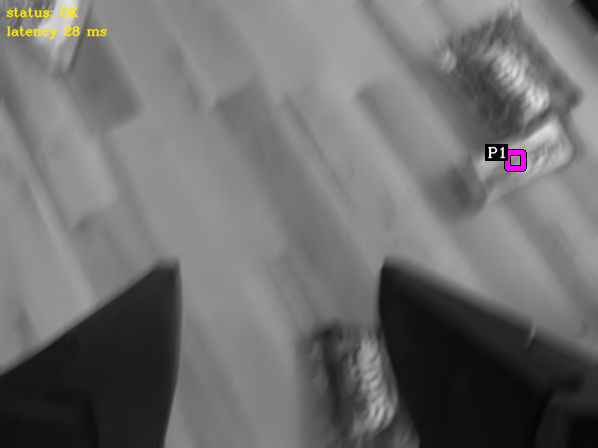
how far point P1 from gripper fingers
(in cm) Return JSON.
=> {"estimate_cm": 30.7}
